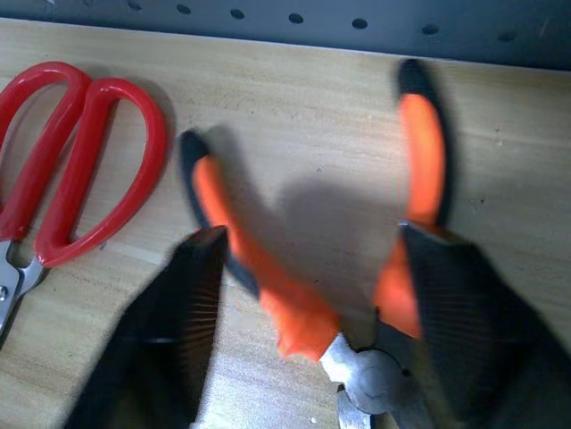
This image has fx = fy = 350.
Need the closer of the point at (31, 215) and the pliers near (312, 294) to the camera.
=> pliers near (312, 294)
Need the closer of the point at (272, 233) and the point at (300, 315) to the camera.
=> point at (300, 315)
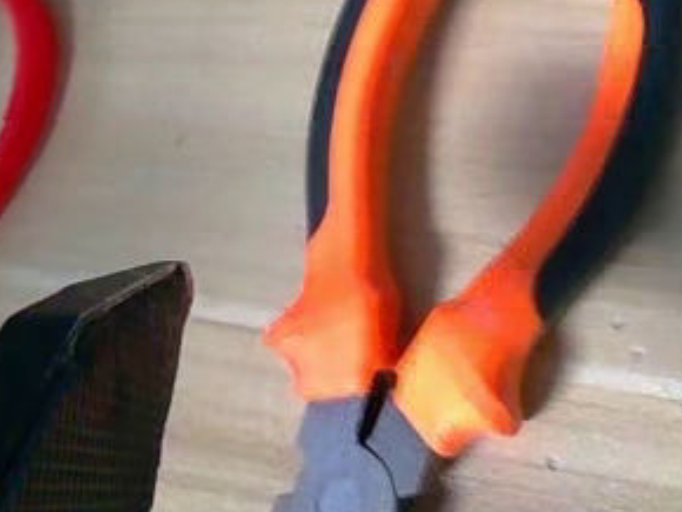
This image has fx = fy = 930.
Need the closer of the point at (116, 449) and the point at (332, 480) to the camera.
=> point at (116, 449)
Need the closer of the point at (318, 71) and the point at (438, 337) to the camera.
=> point at (438, 337)
